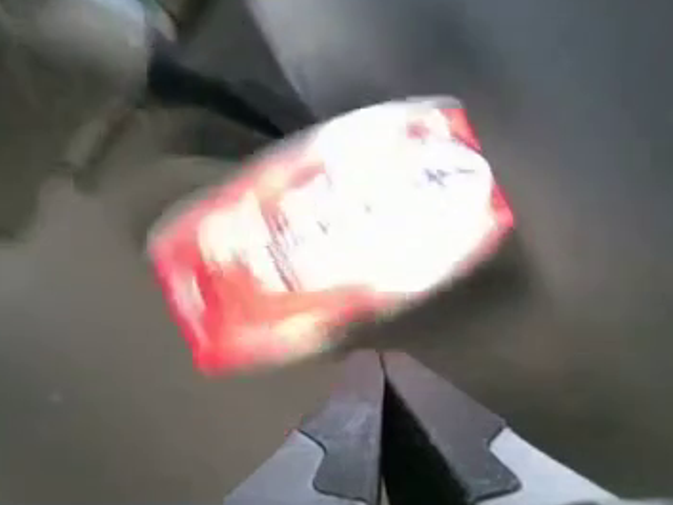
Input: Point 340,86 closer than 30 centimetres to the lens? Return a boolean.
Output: true
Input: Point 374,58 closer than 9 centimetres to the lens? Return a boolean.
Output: false
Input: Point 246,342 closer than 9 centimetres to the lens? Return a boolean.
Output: false
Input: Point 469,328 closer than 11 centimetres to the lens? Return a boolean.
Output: false
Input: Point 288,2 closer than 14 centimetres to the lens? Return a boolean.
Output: false
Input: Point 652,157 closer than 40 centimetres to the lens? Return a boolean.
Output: true
